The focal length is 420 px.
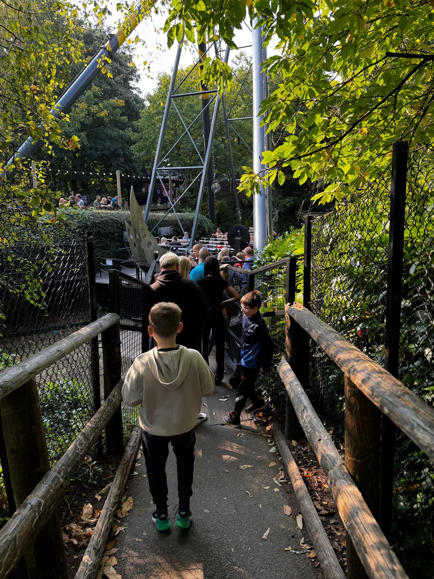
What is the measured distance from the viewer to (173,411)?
8.53ft

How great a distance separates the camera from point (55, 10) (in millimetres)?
4844

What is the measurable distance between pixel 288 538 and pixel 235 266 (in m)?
6.81

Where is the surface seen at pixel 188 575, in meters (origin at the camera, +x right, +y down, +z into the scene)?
(-0.17, 1.65, 2.42)

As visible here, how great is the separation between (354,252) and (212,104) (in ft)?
115

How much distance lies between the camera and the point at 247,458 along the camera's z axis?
3844 millimetres

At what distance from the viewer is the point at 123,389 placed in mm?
2607

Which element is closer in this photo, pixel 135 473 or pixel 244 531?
pixel 244 531

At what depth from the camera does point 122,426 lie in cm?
372

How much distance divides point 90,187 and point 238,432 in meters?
31.1

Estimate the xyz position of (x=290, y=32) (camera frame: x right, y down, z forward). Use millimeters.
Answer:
(553, -1929, 3166)

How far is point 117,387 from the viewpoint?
141 inches

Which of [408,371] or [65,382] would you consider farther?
[65,382]

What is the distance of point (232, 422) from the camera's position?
4531 mm

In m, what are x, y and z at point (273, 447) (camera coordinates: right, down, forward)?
(0.55, 1.52, 4.05)

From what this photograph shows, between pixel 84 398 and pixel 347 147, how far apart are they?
11.1ft

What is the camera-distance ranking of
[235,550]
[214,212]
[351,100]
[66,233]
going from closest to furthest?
[235,550]
[351,100]
[66,233]
[214,212]

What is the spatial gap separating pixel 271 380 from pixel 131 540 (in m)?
2.37

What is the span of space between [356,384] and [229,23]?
2.37 metres

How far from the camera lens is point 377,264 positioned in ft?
8.48

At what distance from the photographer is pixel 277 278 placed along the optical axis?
5.31 meters

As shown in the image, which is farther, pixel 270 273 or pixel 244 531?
pixel 270 273

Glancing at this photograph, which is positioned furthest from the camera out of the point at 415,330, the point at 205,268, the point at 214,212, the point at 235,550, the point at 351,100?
the point at 214,212
